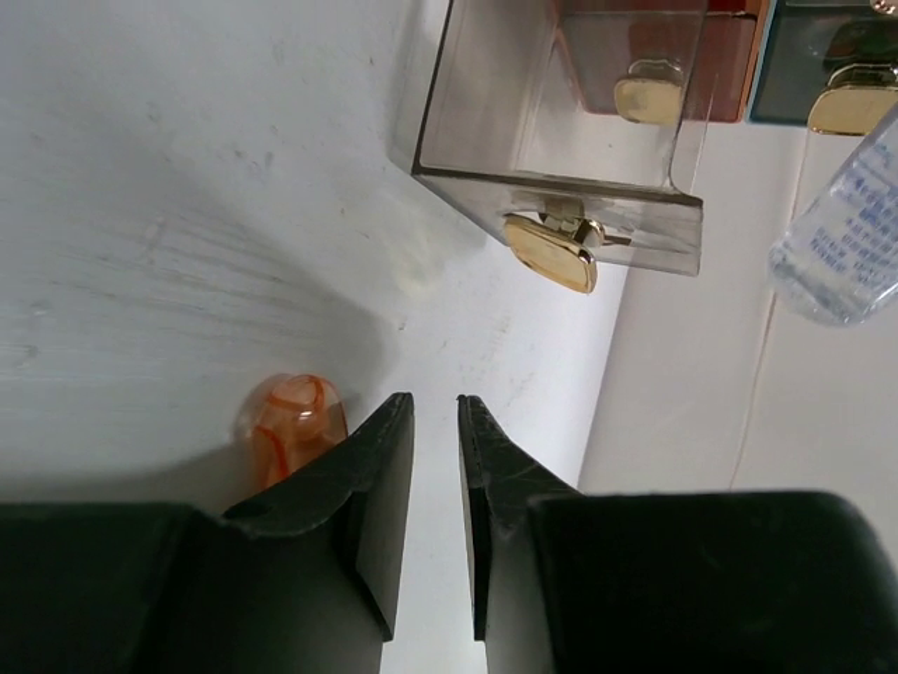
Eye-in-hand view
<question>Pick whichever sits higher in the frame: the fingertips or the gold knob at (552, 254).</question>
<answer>the gold knob at (552, 254)</answer>
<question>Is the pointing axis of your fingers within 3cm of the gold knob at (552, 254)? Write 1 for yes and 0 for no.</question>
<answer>0</answer>
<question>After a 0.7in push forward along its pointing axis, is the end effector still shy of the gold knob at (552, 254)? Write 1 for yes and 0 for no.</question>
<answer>1</answer>
